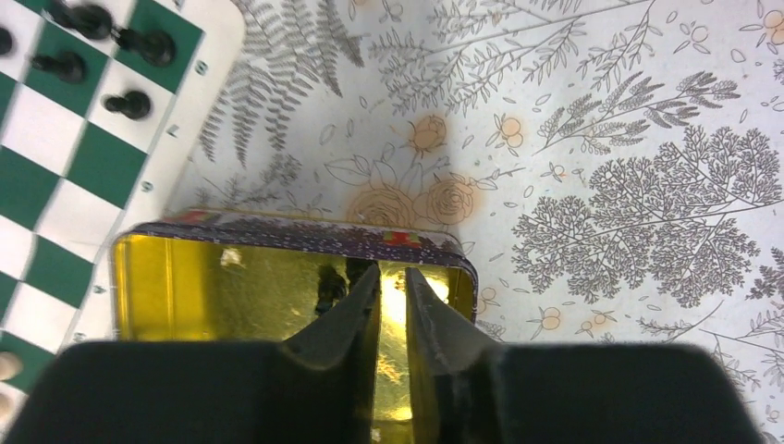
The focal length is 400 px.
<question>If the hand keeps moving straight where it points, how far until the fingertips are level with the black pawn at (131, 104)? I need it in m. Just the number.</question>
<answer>0.103</answer>
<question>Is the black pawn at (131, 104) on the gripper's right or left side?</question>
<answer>left</answer>
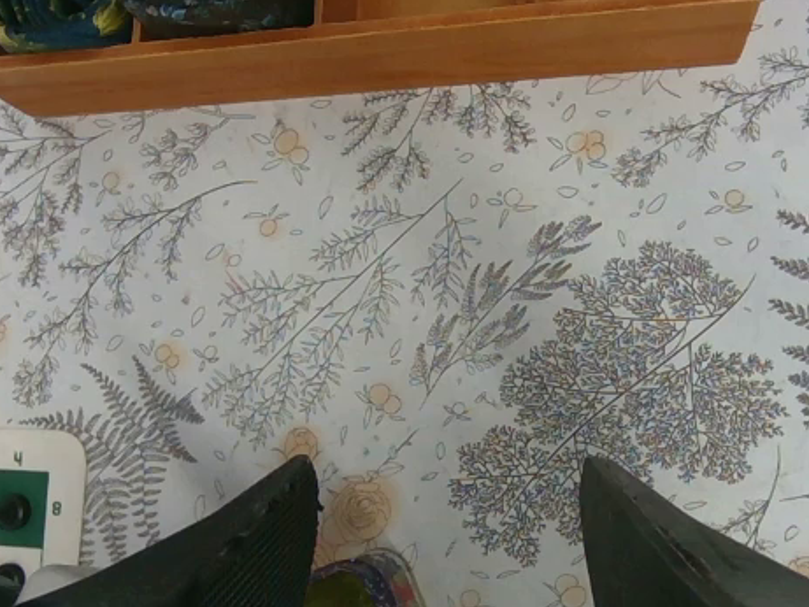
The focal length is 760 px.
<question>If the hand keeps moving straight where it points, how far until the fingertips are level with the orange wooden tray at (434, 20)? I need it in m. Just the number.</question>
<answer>0.224</answer>
